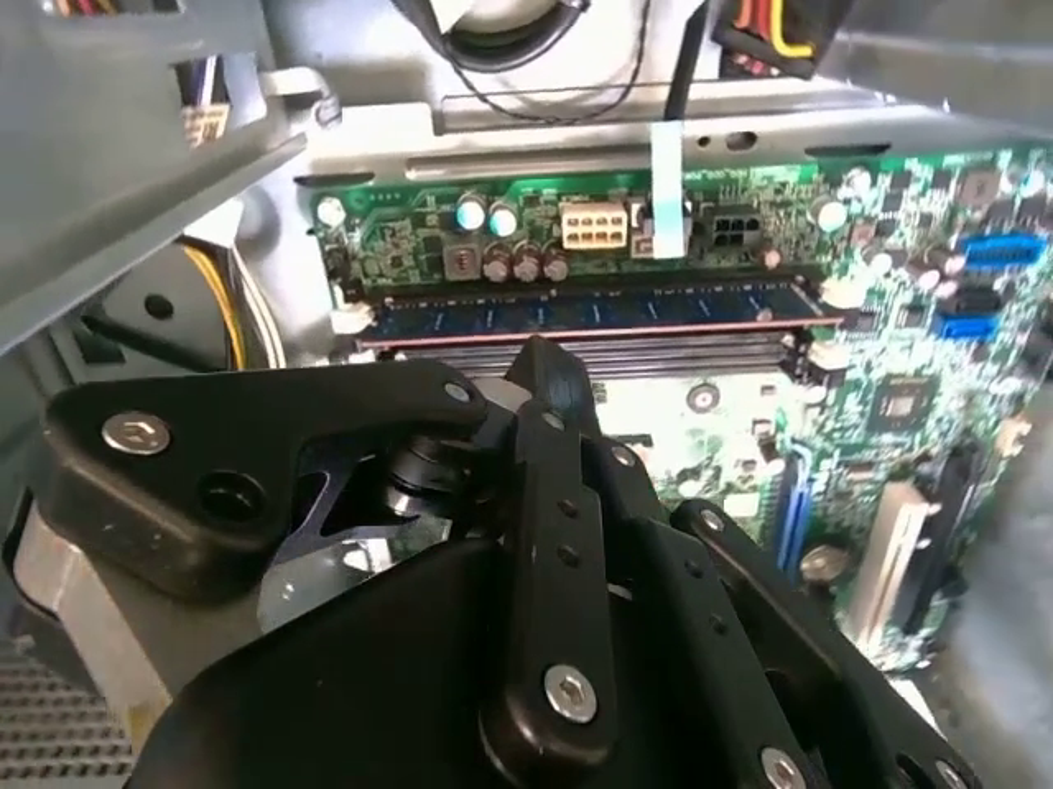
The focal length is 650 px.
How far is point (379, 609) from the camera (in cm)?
7.1
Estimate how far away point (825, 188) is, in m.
0.194
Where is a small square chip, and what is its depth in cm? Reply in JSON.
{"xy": [905, 398], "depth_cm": 23.2}
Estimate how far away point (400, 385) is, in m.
0.103
